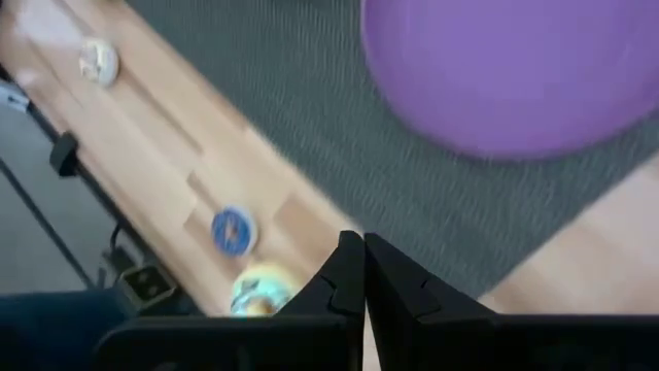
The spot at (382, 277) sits 0.08 meters from the camera.
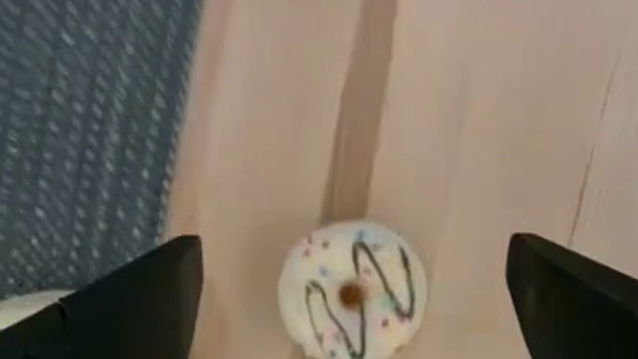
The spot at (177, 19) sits 0.19 meters from the camera.
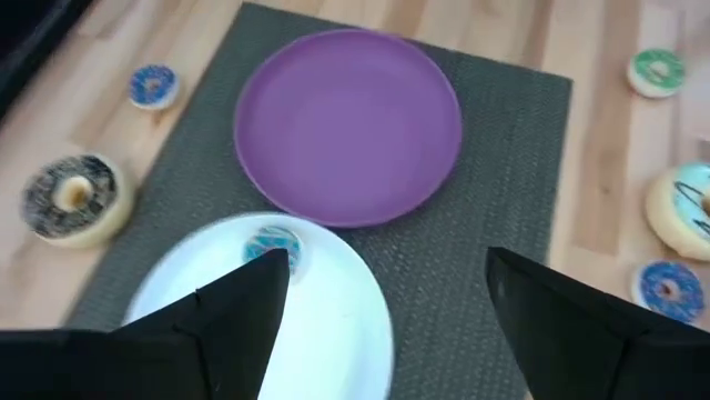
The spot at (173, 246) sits 0.30 meters from the camera.
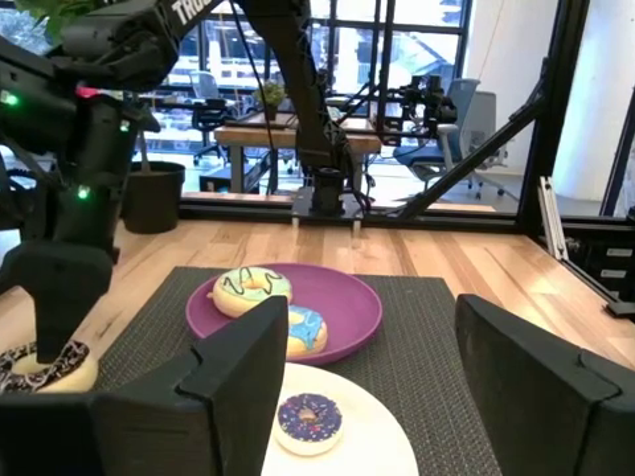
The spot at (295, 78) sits 0.60 meters from the camera.
